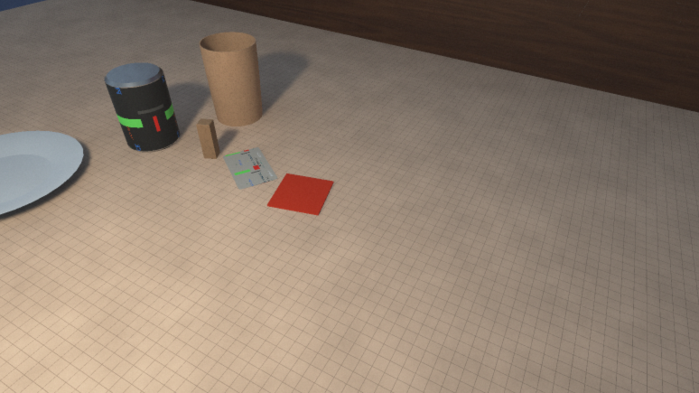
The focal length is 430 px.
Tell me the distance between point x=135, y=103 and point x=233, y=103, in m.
0.138

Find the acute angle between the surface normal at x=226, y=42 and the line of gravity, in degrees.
89

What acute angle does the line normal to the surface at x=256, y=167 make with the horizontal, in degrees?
90

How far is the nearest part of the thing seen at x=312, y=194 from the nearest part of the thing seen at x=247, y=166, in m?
0.009

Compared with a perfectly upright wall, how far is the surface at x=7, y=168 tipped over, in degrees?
90

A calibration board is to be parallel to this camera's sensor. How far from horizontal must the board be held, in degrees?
50

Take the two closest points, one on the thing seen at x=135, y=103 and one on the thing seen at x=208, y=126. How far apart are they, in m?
0.056

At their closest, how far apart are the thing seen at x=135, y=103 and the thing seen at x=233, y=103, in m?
0.060

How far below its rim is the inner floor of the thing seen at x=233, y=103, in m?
0.119

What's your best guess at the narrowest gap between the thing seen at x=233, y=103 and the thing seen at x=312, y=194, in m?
0.152

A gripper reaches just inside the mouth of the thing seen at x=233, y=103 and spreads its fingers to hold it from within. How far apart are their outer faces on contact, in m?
0.079

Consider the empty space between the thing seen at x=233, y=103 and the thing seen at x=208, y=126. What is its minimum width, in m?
0.072

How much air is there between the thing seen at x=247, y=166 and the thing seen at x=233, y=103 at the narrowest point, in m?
0.070

